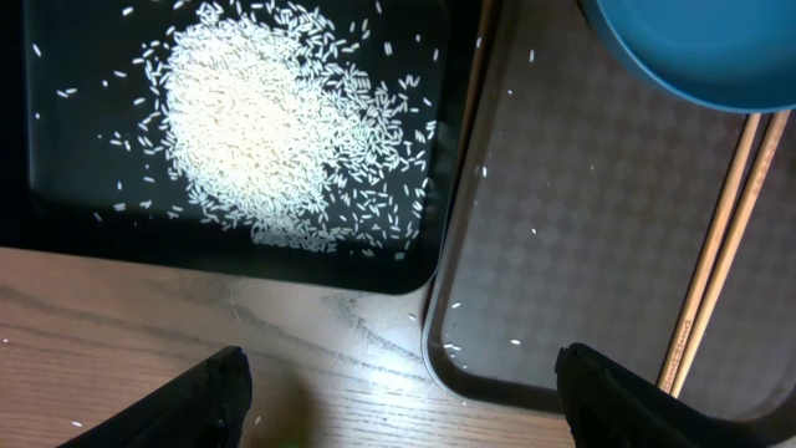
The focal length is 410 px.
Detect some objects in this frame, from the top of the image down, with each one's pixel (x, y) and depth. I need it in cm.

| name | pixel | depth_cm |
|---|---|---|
| blue bowl | [723, 55] | 24.8 |
| white rice pile | [276, 137] | 25.0 |
| black rectangular tray | [61, 181] | 25.2 |
| dark brown baking tray | [588, 192] | 26.5 |

